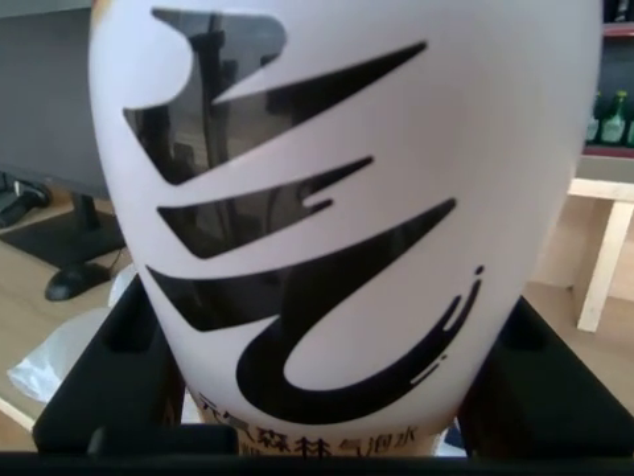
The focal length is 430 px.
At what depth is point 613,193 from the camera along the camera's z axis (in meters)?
0.461

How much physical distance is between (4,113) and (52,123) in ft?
0.550

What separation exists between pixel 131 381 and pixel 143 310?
0.069 ft

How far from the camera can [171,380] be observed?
0.078m

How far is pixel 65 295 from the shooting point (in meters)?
0.539

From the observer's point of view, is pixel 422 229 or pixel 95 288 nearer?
pixel 422 229

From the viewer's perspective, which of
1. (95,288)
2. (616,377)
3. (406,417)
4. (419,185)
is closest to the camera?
(419,185)

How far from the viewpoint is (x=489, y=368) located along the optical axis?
0.265ft

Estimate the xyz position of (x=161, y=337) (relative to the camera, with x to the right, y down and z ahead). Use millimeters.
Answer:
(-30, 19, 81)

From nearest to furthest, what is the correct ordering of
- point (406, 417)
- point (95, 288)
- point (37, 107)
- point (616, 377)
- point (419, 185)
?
point (419, 185) < point (406, 417) < point (616, 377) < point (95, 288) < point (37, 107)

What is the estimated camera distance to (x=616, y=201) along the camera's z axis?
466 millimetres

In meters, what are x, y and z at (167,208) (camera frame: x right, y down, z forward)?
(-0.020, -0.004, 0.056)

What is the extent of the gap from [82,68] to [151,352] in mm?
679

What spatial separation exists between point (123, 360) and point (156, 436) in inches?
0.78

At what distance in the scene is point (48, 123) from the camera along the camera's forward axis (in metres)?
0.669

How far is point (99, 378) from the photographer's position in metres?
0.071

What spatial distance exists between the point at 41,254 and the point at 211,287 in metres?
0.726

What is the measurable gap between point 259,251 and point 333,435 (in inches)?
1.52

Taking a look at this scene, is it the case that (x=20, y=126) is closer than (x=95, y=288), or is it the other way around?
(x=95, y=288)

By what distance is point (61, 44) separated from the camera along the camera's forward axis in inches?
25.19

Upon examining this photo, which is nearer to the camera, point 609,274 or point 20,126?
point 609,274

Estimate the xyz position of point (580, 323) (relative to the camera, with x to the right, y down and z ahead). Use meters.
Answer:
(0.300, 0.098, 0.520)

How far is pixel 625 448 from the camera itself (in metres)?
0.066
